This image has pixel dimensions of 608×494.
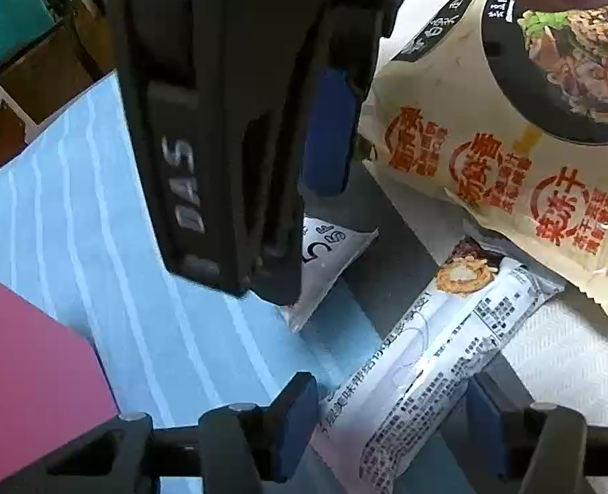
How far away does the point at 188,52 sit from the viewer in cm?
6.6

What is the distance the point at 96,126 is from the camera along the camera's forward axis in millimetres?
308

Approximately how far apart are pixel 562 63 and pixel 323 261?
0.383ft

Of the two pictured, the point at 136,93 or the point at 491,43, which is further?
the point at 491,43

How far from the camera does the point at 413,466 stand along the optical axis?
0.157 meters

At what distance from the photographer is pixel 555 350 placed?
0.510 feet

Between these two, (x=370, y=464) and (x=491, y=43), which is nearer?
(x=370, y=464)

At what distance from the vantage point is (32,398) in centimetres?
14.8

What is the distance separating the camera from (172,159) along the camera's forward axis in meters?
0.081

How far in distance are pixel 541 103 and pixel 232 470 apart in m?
0.152

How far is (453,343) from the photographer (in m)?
0.149

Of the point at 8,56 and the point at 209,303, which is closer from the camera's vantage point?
the point at 209,303

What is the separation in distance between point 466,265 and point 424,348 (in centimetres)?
3.3

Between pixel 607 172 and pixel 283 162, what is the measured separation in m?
0.110

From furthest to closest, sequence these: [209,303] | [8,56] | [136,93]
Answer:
[8,56], [209,303], [136,93]

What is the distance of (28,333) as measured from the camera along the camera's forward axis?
172mm

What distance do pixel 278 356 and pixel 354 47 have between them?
0.116 m

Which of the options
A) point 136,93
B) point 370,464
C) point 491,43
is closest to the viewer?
point 136,93

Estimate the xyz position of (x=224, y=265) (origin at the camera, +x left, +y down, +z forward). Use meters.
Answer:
(0.016, 0.003, 0.099)

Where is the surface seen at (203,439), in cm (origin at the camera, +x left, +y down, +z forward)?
(2.0, 3.6, 9.0)

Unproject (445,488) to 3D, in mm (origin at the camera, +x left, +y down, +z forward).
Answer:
(-45, 81, 150)

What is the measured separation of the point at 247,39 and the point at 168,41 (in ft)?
0.037

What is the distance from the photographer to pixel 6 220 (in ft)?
0.979
